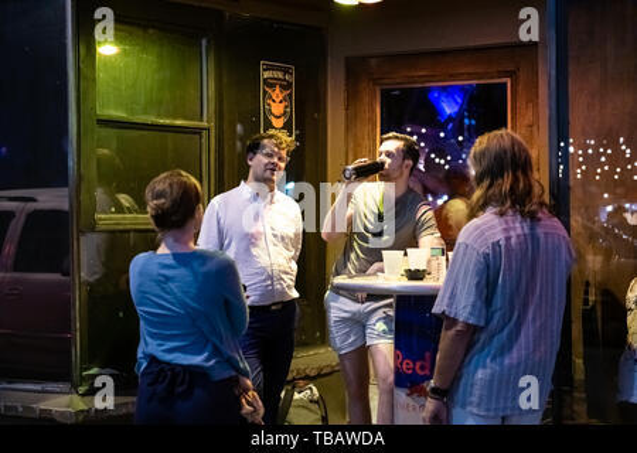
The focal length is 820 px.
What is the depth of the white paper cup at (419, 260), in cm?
366.4
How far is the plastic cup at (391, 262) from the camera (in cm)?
382.2
